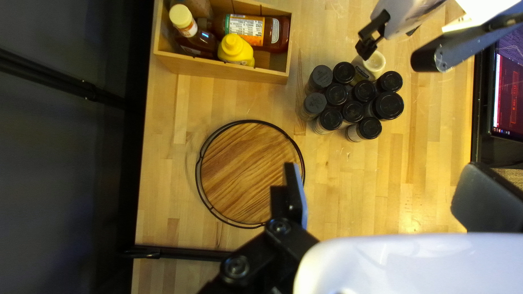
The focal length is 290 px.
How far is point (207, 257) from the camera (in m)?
0.650
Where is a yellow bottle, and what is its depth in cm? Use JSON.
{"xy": [235, 49], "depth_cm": 53.8}
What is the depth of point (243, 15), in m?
0.637
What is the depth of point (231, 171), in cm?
64.7
